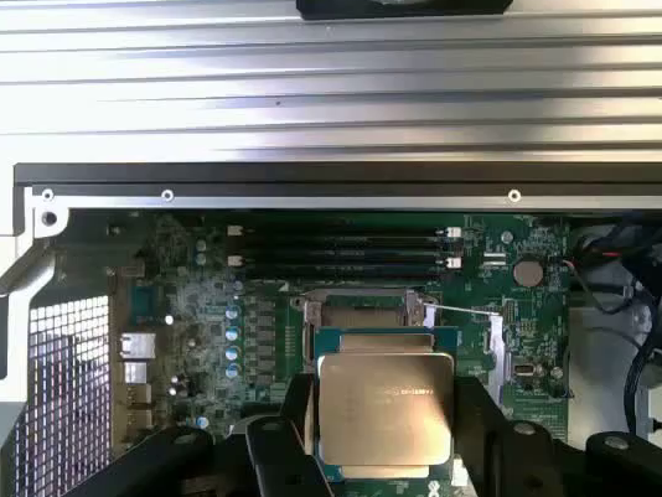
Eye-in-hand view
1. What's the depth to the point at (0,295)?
Around 212 mm.
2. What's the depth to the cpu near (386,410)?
Around 137 mm.
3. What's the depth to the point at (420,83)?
Around 364 mm.
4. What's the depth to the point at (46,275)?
Around 213 mm.
